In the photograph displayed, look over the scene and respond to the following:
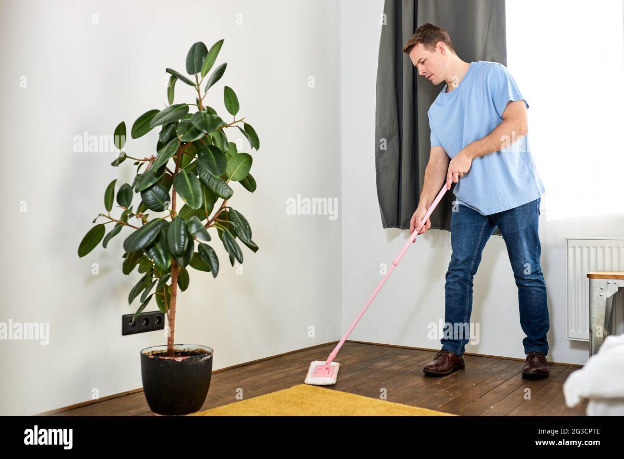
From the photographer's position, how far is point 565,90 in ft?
8.38

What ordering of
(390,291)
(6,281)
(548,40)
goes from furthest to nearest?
(390,291), (548,40), (6,281)

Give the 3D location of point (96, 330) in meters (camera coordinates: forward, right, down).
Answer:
(1.98, -0.78, 0.36)

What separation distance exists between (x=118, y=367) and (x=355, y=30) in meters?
2.29

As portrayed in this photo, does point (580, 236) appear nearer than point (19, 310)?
No

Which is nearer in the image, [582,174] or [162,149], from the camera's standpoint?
[162,149]

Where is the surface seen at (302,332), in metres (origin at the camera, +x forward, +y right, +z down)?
(2.95, -0.05, 0.55)

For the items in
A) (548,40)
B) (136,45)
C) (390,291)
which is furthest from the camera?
(390,291)

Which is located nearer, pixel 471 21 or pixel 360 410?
pixel 360 410

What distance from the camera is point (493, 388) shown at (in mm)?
2152

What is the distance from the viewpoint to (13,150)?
177cm

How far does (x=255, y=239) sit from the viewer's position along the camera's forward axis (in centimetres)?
266

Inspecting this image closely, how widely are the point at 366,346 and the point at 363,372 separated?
0.63m

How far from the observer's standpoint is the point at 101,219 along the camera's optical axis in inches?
78.4

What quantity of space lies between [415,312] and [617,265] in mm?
1017

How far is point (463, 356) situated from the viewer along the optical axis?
110 inches

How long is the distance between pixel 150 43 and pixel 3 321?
3.85 ft

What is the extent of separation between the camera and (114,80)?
6.75 feet

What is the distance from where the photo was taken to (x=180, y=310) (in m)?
2.27

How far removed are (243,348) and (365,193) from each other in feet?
3.85

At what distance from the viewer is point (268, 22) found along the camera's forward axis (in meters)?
2.79

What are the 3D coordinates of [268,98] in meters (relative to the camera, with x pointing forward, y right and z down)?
(2.77, -0.22, -0.66)

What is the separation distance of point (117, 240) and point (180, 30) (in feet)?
3.07
